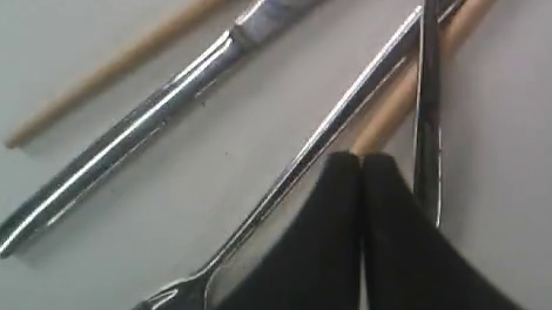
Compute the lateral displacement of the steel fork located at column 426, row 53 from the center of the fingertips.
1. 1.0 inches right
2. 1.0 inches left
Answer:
1.
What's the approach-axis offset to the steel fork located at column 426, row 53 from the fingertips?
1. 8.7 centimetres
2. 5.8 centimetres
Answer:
1.
